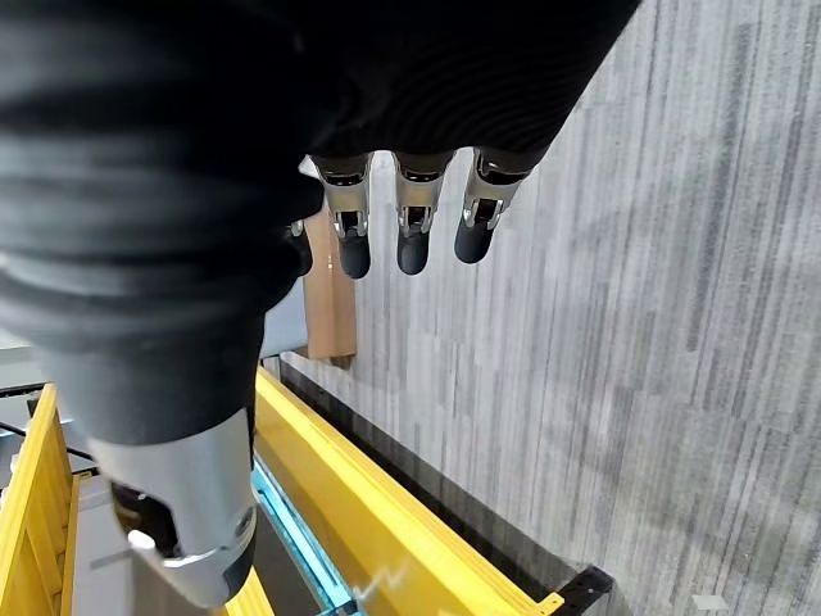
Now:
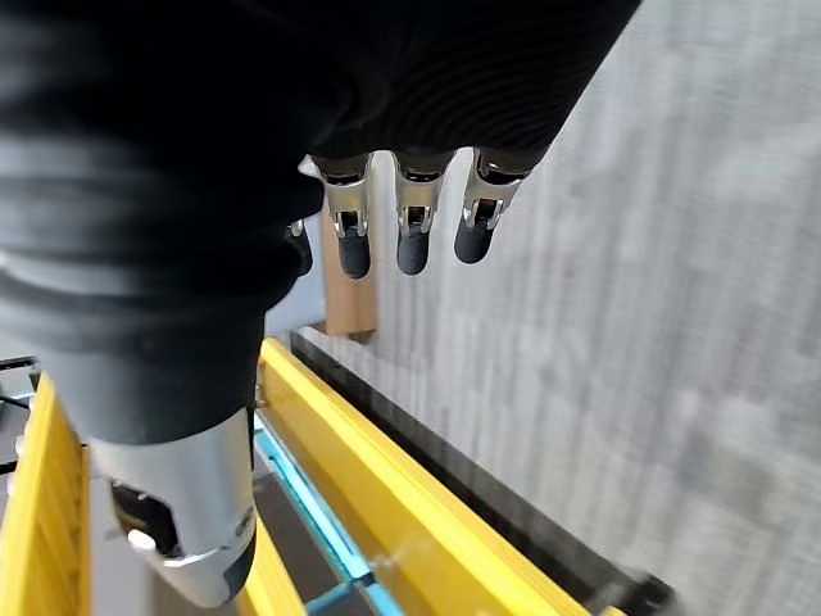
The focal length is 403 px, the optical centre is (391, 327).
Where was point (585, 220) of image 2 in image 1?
[518, 247]
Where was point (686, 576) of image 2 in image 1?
[622, 564]
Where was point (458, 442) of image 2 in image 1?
[428, 456]
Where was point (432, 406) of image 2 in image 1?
[406, 423]
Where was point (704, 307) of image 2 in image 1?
[611, 315]
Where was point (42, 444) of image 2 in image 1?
[37, 460]
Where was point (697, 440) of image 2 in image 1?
[618, 433]
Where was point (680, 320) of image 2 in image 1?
[595, 328]
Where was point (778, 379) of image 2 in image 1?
[672, 373]
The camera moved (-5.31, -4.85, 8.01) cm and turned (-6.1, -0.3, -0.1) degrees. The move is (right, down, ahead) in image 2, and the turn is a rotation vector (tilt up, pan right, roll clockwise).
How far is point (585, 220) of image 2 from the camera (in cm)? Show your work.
Same point in image 1: (518, 247)
Lens distortion: small
With the camera's turn undone = (518, 247) rotated by (6.1, 0.3, 0.1) degrees = (524, 201)
Disparity in x = 524 - 585 = -61 px
Pixels from centre = 524 - 391 = 133 px
Depth = (focal length * move right - pixels from centre * move ahead) / disparity = (403 * (-5.31) - 133 * 8.01) / (-61) = (-2139.93 - 1065.33) / (-61) = -3205.26 / (-61) = 52.5 cm
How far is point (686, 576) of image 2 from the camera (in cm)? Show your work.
Same point in image 1: (622, 564)
Lens distortion: small
With the camera's turn undone = (622, 564) rotated by (6.1, 0.3, 0.1) degrees = (612, 510)
Disparity in x = 612 - 686 = -74 px
Pixels from centre = 612 - 391 = 221 px
Depth = (focal length * move right - pixels from centre * move ahead) / disparity = (403 * (-5.31) - 221 * 8.01) / (-74) = (-2139.93 - 1770.21) / (-74) = -3910.14 / (-74) = 52.8 cm
